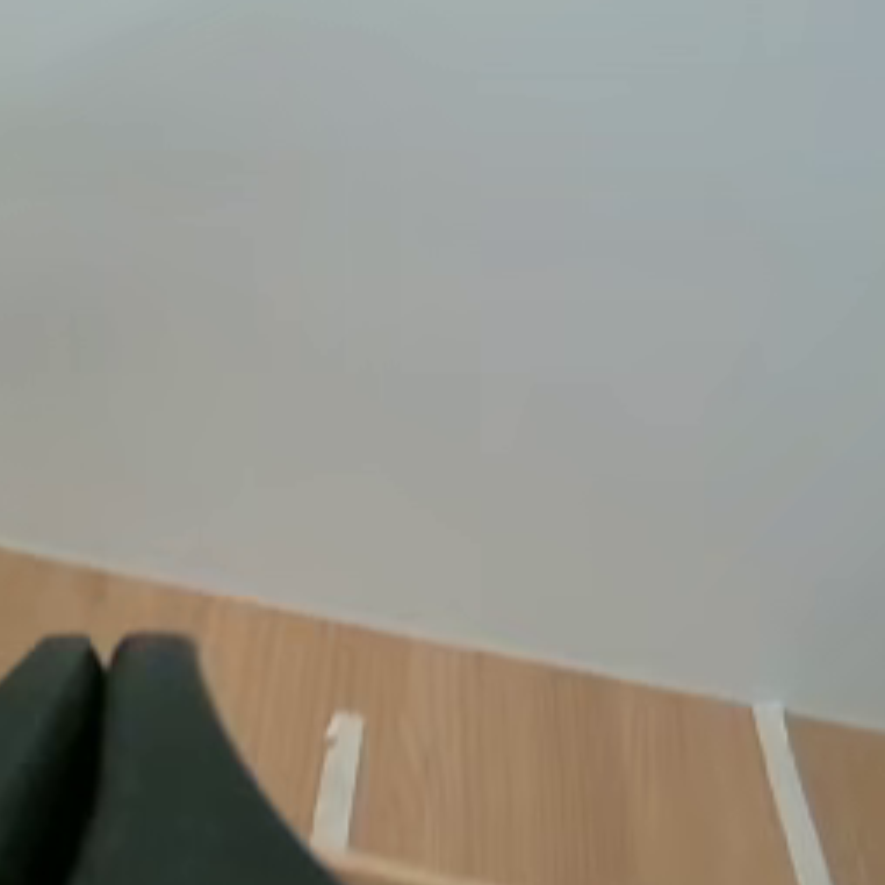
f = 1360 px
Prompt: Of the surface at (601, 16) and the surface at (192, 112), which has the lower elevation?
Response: The surface at (192, 112).

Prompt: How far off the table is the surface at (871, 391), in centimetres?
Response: About 14.2 centimeters.

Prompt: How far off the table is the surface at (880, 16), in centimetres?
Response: About 27.0 centimeters.

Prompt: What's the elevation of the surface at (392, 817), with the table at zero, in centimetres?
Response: About 0.0 centimeters.

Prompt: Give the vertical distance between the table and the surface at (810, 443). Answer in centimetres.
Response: About 11.7 centimeters.

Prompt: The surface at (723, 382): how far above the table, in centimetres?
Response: About 13.5 centimeters.

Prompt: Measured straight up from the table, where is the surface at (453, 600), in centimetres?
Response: About 1.9 centimeters.

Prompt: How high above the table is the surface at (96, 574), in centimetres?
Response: About 0.0 centimeters.

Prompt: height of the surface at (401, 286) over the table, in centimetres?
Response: About 14.7 centimeters.

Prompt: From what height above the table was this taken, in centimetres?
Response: About 32.8 centimeters.

